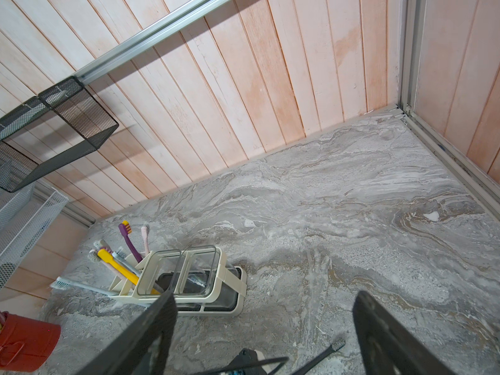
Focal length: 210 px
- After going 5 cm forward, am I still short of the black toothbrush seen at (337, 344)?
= Yes.
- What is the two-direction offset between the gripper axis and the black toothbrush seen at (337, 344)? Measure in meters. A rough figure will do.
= right by 0.10, down by 0.24
